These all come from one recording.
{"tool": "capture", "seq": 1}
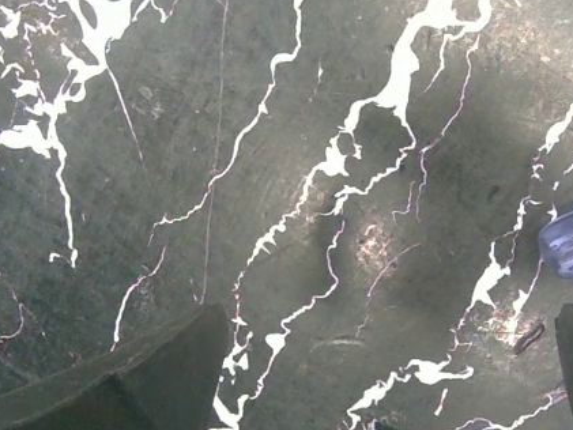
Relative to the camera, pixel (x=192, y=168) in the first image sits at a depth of 21.2cm.
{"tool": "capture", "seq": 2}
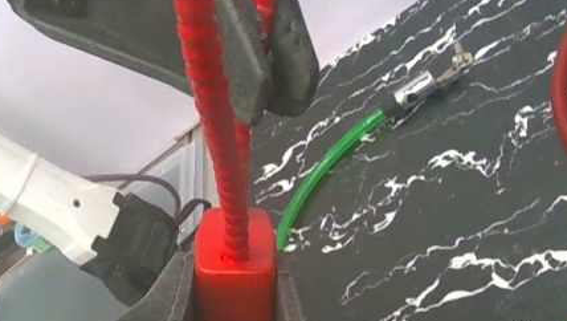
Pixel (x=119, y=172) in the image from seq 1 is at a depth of 22.0cm.
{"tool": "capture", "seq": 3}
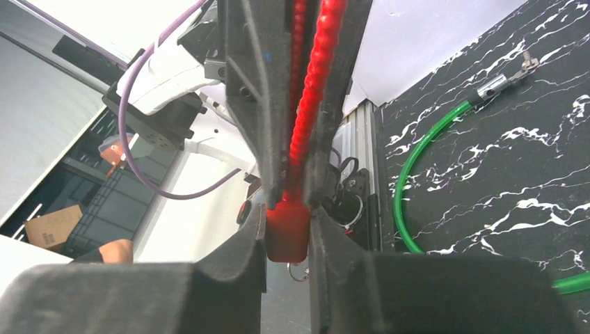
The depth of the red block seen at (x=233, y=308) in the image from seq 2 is 12.6cm.
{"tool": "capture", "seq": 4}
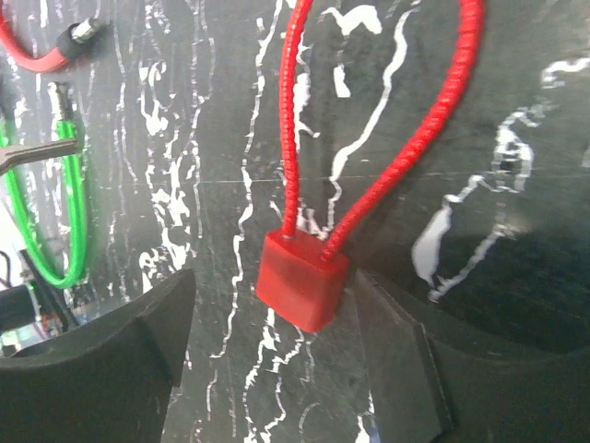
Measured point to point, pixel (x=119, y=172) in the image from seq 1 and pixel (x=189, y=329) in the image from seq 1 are 10.4cm apart.
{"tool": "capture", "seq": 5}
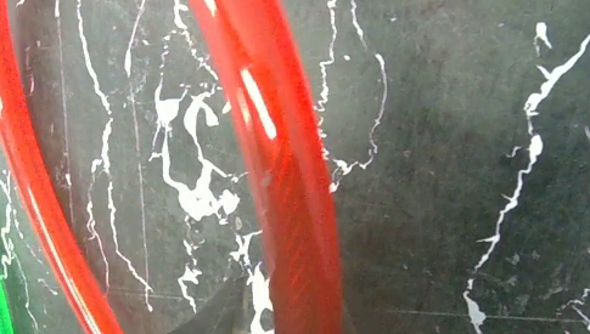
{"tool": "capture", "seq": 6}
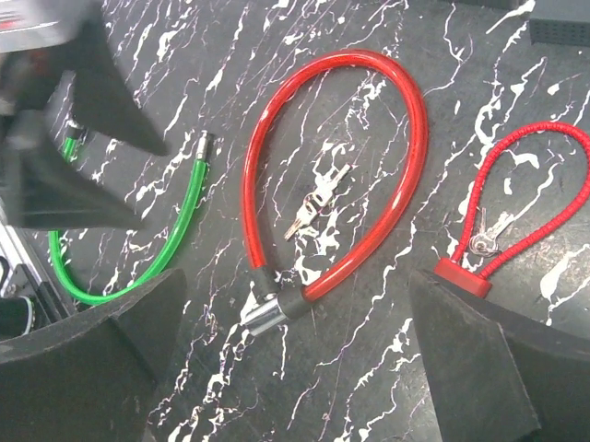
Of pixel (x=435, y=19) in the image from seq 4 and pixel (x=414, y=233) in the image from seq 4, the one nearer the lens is pixel (x=435, y=19) in the image from seq 4.
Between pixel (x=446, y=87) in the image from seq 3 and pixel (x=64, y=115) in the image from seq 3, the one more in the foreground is pixel (x=446, y=87) in the image from seq 3.
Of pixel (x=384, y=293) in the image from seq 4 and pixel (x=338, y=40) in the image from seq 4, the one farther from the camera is pixel (x=338, y=40) in the image from seq 4.
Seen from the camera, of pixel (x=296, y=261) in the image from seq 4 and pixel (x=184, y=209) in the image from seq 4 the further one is pixel (x=184, y=209) in the image from seq 4.
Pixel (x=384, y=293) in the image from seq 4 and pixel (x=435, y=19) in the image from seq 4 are 7.9cm apart.
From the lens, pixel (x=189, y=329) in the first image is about 13.1cm away.
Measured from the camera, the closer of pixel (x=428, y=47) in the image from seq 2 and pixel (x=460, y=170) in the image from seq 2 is pixel (x=460, y=170) in the image from seq 2.
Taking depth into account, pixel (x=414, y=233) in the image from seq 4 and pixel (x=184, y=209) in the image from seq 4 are 14.8cm apart.
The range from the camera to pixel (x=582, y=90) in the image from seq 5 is 10.4cm.
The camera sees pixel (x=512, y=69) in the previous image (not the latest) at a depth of 11.0cm.
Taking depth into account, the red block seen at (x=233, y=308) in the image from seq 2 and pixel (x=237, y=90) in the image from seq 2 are 4.8cm apart.
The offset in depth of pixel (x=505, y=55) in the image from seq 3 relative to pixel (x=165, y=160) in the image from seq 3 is -192.4cm.
